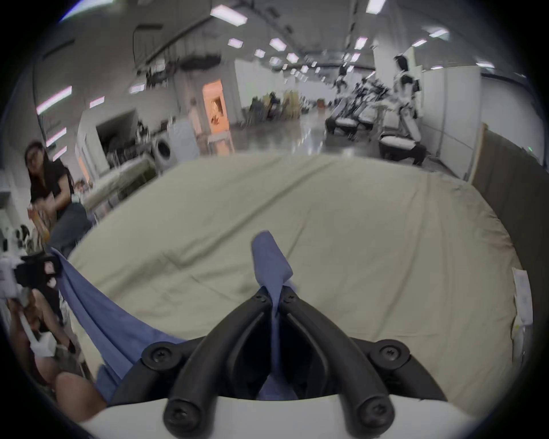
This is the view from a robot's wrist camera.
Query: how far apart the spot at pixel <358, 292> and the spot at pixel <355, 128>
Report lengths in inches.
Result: They're about 147.6 inches apart.
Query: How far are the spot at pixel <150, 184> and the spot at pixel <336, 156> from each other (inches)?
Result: Roughly 43.6 inches.
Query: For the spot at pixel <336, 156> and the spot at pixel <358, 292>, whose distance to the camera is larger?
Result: The spot at pixel <336, 156> is further.
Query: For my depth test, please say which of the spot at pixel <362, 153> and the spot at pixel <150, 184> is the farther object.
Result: The spot at pixel <362, 153> is farther.
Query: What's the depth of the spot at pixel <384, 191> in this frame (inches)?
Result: 17.5 inches from the camera.
